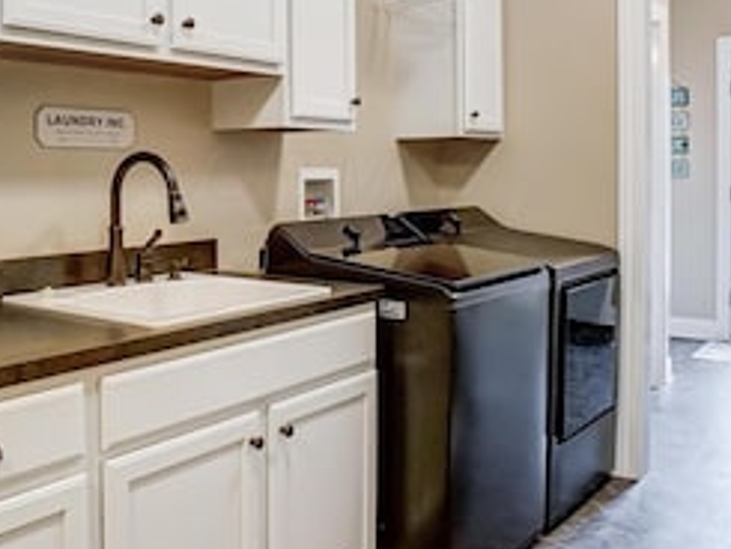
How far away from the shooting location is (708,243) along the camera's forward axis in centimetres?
630

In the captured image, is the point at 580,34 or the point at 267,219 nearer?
the point at 267,219

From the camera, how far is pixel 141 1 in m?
1.96

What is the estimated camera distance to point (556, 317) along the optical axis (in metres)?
2.99

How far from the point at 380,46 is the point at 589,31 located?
32.3 inches

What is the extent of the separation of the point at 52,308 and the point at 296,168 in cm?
123

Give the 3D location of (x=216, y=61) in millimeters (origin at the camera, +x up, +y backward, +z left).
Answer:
(558, -2206, 392)

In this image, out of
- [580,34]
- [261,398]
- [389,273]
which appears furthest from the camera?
[580,34]

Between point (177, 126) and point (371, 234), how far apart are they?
2.79ft

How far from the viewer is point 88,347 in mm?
1585

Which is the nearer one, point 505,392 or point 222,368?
point 222,368

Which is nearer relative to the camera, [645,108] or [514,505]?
[514,505]

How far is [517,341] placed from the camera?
2.71 meters

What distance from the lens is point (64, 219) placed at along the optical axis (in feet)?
7.32

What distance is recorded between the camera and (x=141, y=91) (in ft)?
7.91

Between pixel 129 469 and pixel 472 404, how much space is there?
109cm

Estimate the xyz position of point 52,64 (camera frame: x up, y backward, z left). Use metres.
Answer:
(0.54, -2.12, 0.80)

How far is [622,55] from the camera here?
11.1 ft

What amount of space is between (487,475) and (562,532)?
643mm

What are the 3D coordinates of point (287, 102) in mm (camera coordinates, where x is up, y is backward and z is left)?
(499, -2471, 229)

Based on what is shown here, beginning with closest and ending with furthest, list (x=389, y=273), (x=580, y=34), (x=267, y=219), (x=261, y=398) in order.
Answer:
(x=261, y=398), (x=389, y=273), (x=267, y=219), (x=580, y=34)

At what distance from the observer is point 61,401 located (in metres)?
1.54

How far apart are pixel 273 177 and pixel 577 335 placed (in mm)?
1179
